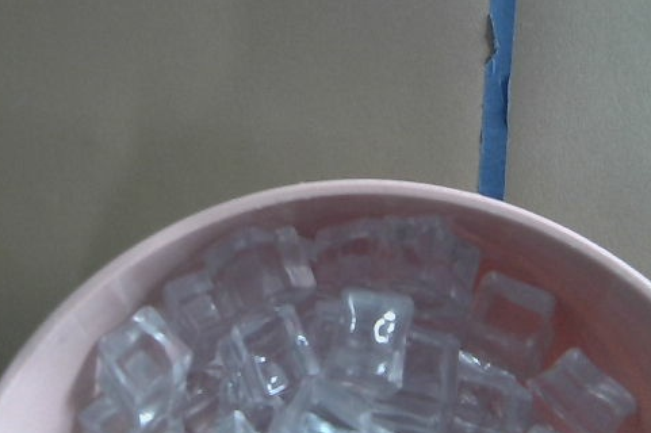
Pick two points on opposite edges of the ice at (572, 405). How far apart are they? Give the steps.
True size ~ 2.1 cm
Opposite edges: (554, 424), (604, 374)
Size in pixels = sqrt((604 - 554)**2 + (424 - 374)**2) = 71 px
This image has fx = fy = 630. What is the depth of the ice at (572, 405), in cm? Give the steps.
Depth = focal length * true size / size in pixels = 630 * 2.1 / 71 = 18.6 cm
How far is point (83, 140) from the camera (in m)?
0.250
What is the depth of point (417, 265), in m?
0.177
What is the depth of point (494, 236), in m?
0.165
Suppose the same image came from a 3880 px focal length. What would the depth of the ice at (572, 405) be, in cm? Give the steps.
Depth = focal length * true size / size in pixels = 3880 * 2.1 / 71 = 114.8 cm
